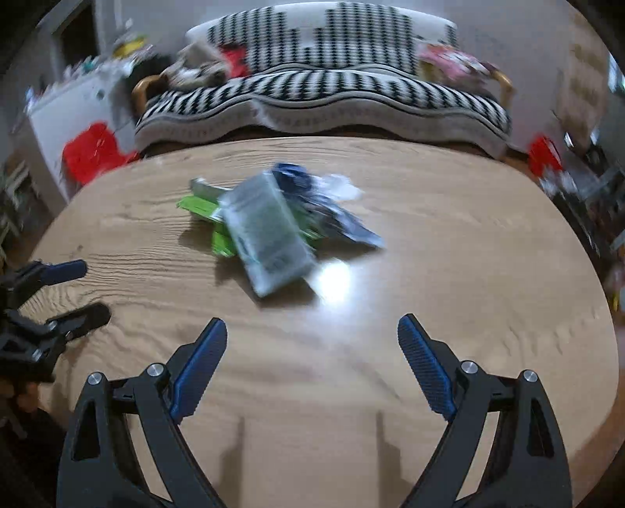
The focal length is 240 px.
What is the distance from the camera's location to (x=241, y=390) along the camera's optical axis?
147 millimetres

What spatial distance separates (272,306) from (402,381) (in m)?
0.118

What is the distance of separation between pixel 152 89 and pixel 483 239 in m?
1.359

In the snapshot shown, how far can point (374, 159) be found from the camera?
0.337m

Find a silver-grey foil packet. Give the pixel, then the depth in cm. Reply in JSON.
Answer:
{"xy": [270, 231], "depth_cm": 19.0}

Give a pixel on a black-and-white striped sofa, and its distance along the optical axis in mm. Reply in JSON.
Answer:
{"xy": [324, 94], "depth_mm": 665}

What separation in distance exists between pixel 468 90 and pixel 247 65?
1072 mm

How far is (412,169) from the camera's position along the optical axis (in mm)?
319

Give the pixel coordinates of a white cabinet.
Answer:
(70,110)

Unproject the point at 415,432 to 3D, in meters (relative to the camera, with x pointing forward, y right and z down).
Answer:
(0.121, 0.070, 0.121)

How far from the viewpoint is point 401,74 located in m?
0.881

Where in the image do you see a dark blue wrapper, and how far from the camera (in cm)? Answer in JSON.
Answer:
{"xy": [340, 223], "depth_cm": 20.9}

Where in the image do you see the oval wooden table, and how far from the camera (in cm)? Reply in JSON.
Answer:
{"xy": [469, 254], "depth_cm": 21.5}

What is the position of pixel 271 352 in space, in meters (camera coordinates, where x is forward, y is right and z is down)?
(0.167, -0.032, 0.071)

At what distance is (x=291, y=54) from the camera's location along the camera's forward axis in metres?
0.890

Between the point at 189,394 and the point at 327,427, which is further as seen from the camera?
the point at 327,427

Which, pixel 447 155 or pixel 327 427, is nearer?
pixel 327 427

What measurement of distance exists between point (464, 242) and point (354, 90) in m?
0.688

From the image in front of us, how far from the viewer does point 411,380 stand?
5.75 inches

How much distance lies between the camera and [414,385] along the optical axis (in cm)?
14.3

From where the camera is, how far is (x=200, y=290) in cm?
20.3

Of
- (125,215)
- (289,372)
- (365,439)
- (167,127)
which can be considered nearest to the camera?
(365,439)
